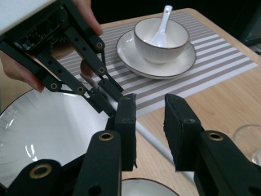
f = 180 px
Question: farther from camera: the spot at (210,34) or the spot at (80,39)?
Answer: The spot at (210,34) lies farther out.

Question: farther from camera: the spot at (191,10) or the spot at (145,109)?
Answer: The spot at (191,10) lies farther out.

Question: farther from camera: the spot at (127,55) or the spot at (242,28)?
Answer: The spot at (242,28) lies farther out.

